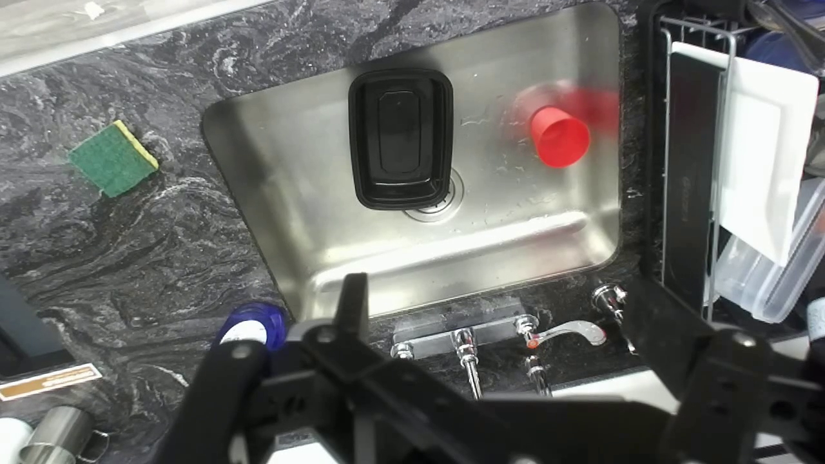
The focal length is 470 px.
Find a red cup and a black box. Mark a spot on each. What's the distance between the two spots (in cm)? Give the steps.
Red cup: at (561, 136), depth ≈ 67.5 cm
Black box: at (401, 139), depth ≈ 75.6 cm
Difference across the image ≈ 23.0 cm
Depth difference = 75.6 − 67.5 = 8.1 cm
Straight-line distance = √(difference across the image² + depth difference²) = √(23.0² + 8.1²) = 24.4 cm
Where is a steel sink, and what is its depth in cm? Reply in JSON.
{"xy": [291, 155], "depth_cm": 76.0}
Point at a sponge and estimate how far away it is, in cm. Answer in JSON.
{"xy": [113, 160], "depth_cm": 60.4}
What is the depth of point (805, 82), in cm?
36.8
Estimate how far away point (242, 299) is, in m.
0.75
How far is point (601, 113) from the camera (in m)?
0.67
